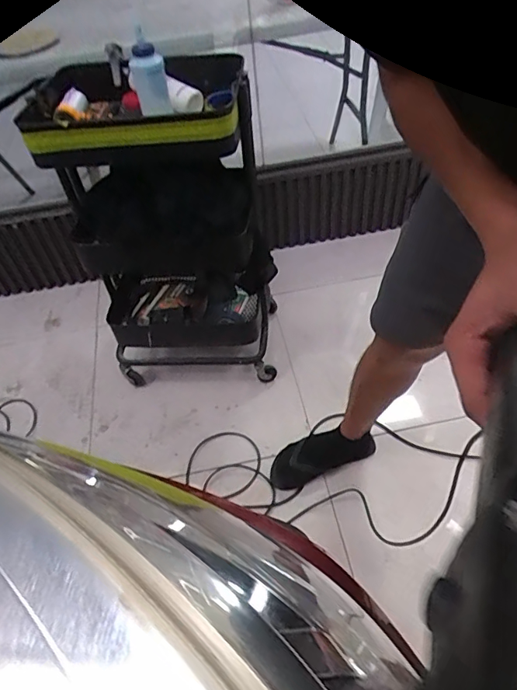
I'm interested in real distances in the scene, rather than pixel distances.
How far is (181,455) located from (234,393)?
0.23 m

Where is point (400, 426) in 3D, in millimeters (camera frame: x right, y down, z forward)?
(384, 220, 1293)

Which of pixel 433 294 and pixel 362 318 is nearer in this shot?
pixel 433 294

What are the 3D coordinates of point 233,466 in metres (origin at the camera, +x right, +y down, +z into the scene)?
(-0.066, 0.316, 1.240)

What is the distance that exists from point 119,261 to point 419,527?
3.372ft

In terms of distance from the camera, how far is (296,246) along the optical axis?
1.83m

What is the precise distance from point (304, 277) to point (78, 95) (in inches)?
37.50

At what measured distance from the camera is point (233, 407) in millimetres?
1363

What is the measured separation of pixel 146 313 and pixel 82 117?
580mm

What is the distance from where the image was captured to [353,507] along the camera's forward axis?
114.4 centimetres

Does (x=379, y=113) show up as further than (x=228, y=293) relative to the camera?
Yes

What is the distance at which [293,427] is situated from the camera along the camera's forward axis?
1.30 meters

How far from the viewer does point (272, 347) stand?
1419mm

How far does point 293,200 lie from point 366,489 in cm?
100.2

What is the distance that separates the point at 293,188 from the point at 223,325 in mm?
607

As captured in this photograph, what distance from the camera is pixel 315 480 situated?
120.2 centimetres

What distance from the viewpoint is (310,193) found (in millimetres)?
1662

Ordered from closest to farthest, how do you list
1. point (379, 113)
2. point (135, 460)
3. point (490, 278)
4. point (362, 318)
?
point (490, 278) → point (135, 460) → point (362, 318) → point (379, 113)

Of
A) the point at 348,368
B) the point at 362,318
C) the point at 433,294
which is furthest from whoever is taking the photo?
the point at 362,318

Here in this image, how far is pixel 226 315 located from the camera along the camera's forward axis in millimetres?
1361

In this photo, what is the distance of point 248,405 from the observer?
136.0 cm

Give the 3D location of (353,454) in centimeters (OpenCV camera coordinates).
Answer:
(24.7, 28.5, 123.8)

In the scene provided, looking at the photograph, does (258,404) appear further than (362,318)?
No
